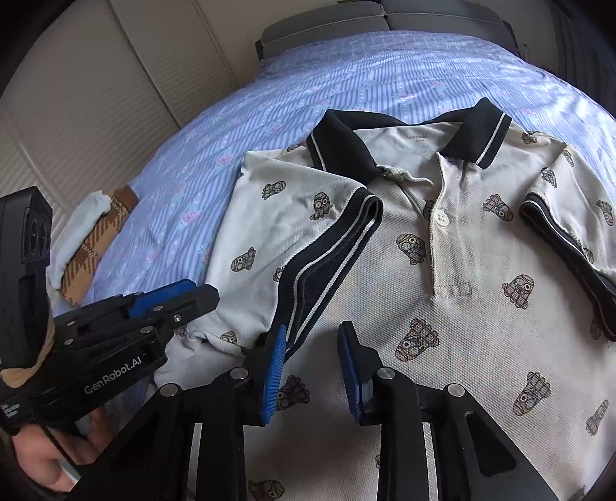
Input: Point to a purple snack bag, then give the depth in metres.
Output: I don't see the purple snack bag anywhere in the frame.
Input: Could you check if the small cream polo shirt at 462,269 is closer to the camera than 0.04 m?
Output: no
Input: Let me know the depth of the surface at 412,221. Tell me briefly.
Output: Close to 0.131 m.
